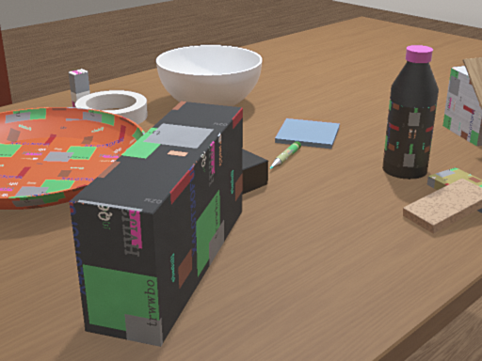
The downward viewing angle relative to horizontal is 26 deg.
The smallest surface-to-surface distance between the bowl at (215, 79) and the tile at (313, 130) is 7 centimeters.
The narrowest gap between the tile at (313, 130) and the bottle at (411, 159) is 8 centimeters.
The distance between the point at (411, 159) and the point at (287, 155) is 16 centimeters.
